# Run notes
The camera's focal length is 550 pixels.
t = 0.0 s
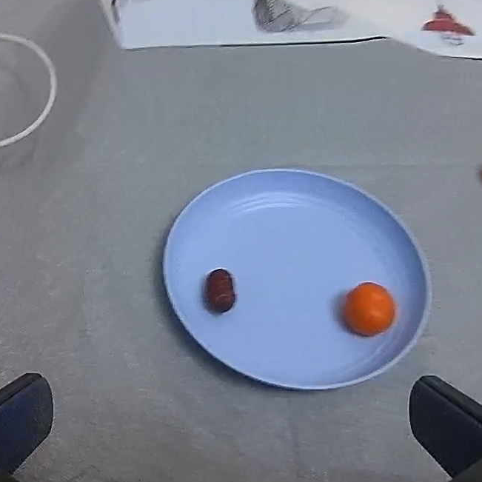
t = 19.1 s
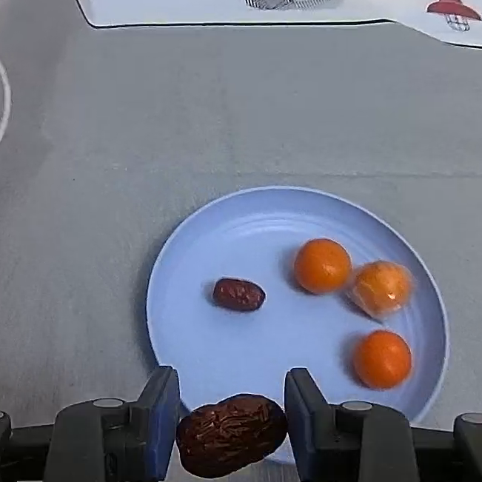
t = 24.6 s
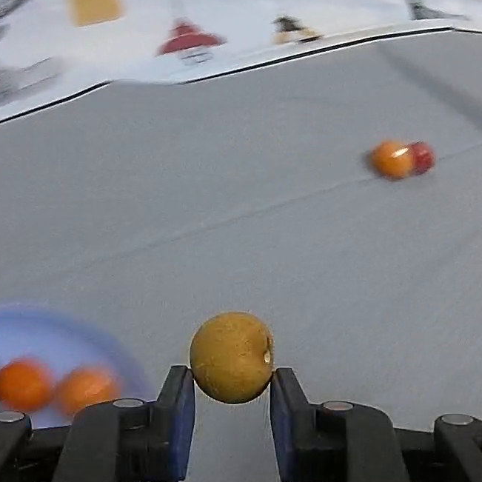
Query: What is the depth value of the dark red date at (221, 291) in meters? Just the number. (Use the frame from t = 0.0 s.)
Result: 0.379
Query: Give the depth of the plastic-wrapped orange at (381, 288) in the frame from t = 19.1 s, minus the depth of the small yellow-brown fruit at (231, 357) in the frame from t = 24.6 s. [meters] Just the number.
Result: 0.203
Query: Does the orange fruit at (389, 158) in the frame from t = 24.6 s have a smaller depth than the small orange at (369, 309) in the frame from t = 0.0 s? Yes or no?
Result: no
